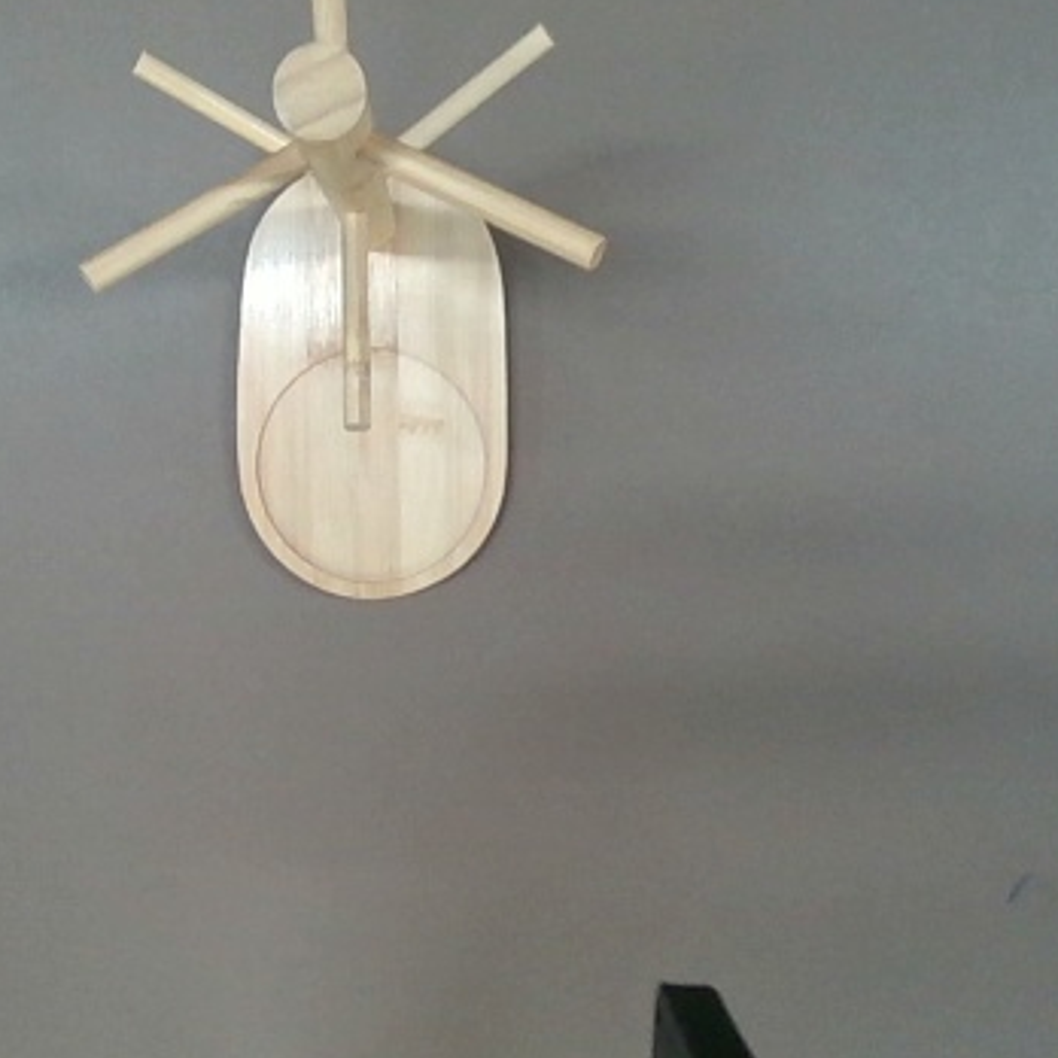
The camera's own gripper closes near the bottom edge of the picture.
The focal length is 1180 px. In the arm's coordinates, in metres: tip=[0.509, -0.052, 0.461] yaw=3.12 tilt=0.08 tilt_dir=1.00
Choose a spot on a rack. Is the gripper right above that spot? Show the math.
Rack: pixel (366, 357)
Spot straight below the gripper: (398, 590)
Offset right in the picture ≈ -0.007 m
Offset up in the picture ≈ 0.114 m
Picture right, in the arm's axes = (cos(yaw), sin(yaw)) = (cos(3.12), sin(3.12)) = (-1.000, 0.022)
Picture up, in the arm's axes = (-sin(yaw), cos(yaw)) = (-0.022, -1.000)
Move = offset right · picture right + offset up · picture up = -0.007 · (-1.000, 0.022) + 0.114 · (-0.022, -1.000) = (0.004, -0.114) m
Goal = tip + move = (0.509, -0.052) + (0.004, -0.114) = (0.513, -0.166) m
Distance to move = √(0.004² + (-0.114)²) = 0.114 m
Lined up (within 0.02 m)? 0.114 ≥ 0.02, so no
